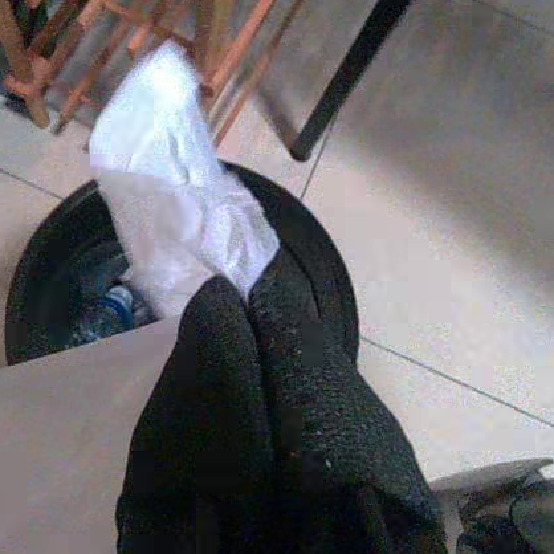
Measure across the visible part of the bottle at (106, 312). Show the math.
Actual span ≈ 6.3 cm
Edge pixels: (76, 322), (132, 304)
Span in pixels = √((132 - 76)² + (322 - 304)²) = 59 px
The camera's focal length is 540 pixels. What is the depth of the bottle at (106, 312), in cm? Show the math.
Distance = focal length × actual span / span in pixels = 540 × 6.3 / 59 = 57.7 cm
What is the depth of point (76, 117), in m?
0.659
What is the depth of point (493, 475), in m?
0.352
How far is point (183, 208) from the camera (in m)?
0.117
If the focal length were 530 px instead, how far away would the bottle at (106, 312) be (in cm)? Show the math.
Distance = focal length × actual span / span in pixels = 530 × 6.3 / 59 = 56.6 cm
